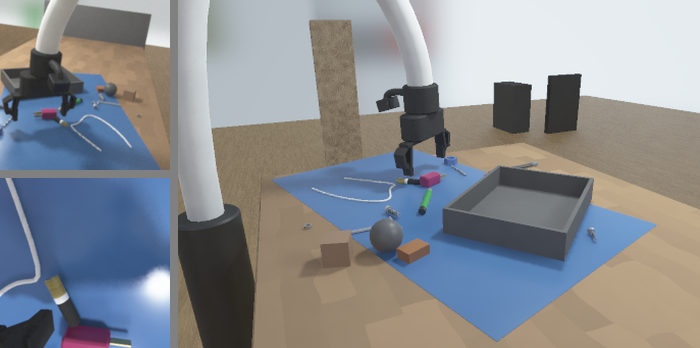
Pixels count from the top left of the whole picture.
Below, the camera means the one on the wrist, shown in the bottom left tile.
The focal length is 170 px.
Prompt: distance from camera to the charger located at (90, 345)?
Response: 5.3 in

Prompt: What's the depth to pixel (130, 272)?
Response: 5.1 in

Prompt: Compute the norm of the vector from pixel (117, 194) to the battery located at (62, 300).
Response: 3.5 in

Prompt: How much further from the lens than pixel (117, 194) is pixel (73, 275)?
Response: 1.1 in

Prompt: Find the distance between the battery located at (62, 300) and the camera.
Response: 5.5 in

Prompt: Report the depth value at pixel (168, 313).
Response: 5.3 in

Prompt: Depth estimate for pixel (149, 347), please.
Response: 5.9 in

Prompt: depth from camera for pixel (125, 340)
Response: 5.6 in

